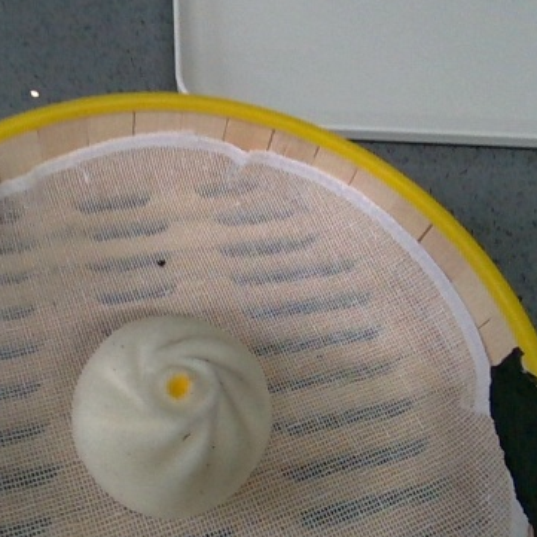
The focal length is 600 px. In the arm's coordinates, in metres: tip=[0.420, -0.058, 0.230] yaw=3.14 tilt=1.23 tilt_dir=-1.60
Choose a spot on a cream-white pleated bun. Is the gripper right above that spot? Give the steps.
Cream-white pleated bun: at (170, 399)
Spot straight below the gripper: (192, 515)
Error right in the image ≈ -0.008 m
Error up in the image ≈ 0.022 m
Image right, in the arm's axes = (cos(yaw), sin(yaw)) = (cos(3.14), sin(3.14)) = (-1.000, 0.002)
Image up, in the arm's axes = (-sin(yaw), cos(yaw)) = (-0.002, -1.000)
Move = error right × image right + error up × image up = -0.008 × (-1.000, 0.002) + 0.022 × (-0.002, -1.000) = (0.008, -0.022) m
Target = tip + move = (0.420, -0.058) + (0.008, -0.022) = (0.428, -0.080) m
Length of the move = √(0.008² + (-0.022)²) = 0.023 m
Lined up (within 0.02 m)? 0.023 ≥ 0.02, so no
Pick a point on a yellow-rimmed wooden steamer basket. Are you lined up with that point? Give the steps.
Yellow-rimmed wooden steamer basket: at (76, 219)
Spot straight below the gripper: (192, 515)
Error right in the image ≈ -0.042 m
Error up in the image ≈ 0.103 m
Image right, in the arm's axes = (cos(yaw), sin(yaw)) = (cos(3.14), sin(3.14)) = (-1.000, 0.002)
Image up, in the arm's axes = (-sin(yaw), cos(yaw)) = (-0.002, -1.000)
Move = error right × image right + error up × image up = -0.042 × (-1.000, 0.002) + 0.103 × (-0.002, -1.000) = (0.042, -0.103) m
Target = tip + move = (0.420, -0.058) + (0.042, -0.103) = (0.462, -0.161) m
Length of the move = √(0.042² + (-0.103)²) = 0.111 m
Lined up (within 0.02 m)? 0.111 ≥ 0.02, so no
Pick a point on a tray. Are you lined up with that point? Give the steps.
Tray: at (365, 8)
Spot straight below the gripper: (192, 515)
Error right in the image ≈ 0.107 m
Error up in the image ≈ 0.298 m
Image right, in the arm's axes = (cos(yaw), sin(yaw)) = (cos(3.14), sin(3.14)) = (-1.000, 0.002)
Image up, in the arm's axes = (-sin(yaw), cos(yaw)) = (-0.002, -1.000)
Move = error right × image right + error up × image up = 0.107 × (-1.000, 0.002) + 0.298 × (-0.002, -1.000) = (-0.108, -0.298) m
Target = tip + move = (0.420, -0.058) + (-0.108, -0.298) = (0.312, -0.356) m
Length of the move = √((-0.108)² + (-0.298)²) = 0.317 m
Lined up (within 0.02 m)? 0.317 ≥ 0.02, so no
